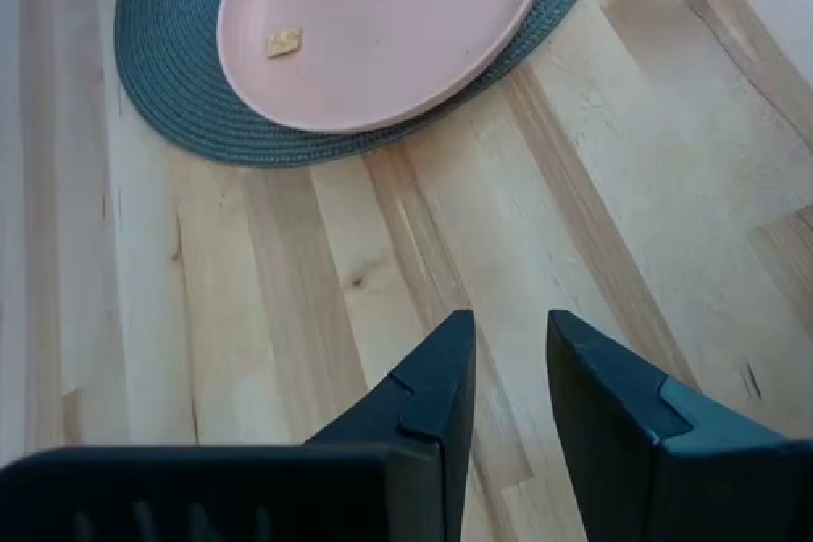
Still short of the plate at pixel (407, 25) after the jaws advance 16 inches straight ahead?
No
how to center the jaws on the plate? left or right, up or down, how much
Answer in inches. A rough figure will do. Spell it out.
Left two inches / up three inches
